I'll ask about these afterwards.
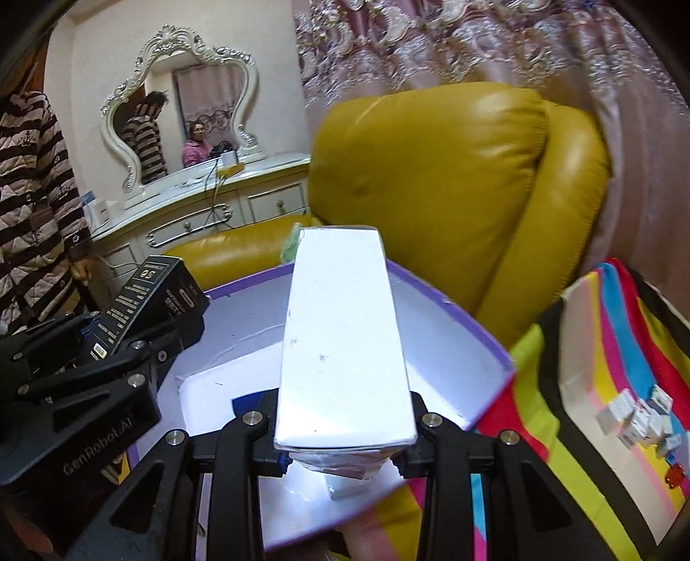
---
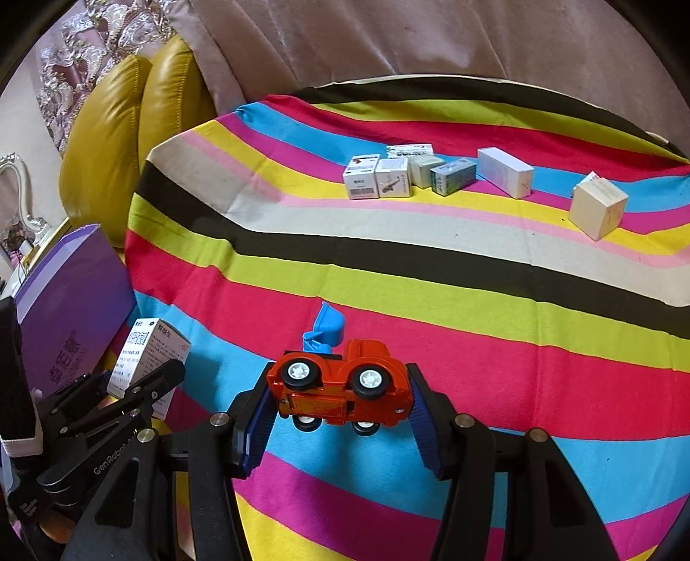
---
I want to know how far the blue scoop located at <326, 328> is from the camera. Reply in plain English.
About 13 cm.

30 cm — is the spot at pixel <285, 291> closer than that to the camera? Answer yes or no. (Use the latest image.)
Yes.

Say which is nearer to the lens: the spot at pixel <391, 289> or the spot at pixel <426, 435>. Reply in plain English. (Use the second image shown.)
The spot at pixel <426, 435> is nearer the lens.

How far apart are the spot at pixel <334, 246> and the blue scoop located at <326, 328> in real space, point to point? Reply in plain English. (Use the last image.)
They're about 17 cm apart.

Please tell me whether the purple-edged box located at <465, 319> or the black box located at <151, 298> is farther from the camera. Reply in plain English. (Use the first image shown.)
Looks like the purple-edged box.

